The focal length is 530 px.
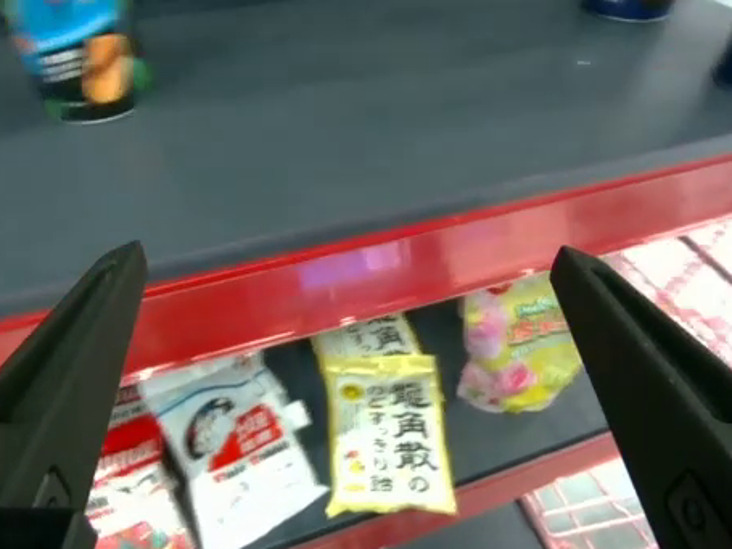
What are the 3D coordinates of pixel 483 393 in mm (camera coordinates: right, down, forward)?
(135, 139, 625)

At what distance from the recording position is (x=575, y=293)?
0.123m

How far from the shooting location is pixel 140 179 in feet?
0.847

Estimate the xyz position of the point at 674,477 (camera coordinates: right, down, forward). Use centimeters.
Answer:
(4.9, 3.3, 8.9)

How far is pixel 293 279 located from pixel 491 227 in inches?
3.85

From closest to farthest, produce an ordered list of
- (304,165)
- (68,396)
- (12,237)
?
(68,396) < (12,237) < (304,165)

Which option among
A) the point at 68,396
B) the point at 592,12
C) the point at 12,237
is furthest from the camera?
the point at 592,12

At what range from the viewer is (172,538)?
1.624 feet

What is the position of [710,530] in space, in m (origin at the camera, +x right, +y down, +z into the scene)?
(0.049, 0.037, 0.080)

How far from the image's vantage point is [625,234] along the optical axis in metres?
0.287

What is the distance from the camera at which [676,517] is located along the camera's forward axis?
0.088 meters

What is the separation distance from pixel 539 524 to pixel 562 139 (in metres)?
0.815

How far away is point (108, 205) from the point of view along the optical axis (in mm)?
242

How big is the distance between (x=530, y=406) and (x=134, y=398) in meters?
0.465

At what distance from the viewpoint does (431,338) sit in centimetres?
70.4

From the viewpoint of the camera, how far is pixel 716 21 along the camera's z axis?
0.426 meters

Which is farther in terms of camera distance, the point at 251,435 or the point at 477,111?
the point at 251,435

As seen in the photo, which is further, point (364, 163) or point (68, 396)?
point (364, 163)

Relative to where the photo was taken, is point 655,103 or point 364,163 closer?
point 364,163

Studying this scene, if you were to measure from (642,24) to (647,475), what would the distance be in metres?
0.425

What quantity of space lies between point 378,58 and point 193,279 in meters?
0.226

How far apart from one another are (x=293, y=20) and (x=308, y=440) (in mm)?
425

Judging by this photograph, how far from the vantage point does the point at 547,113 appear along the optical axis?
310mm
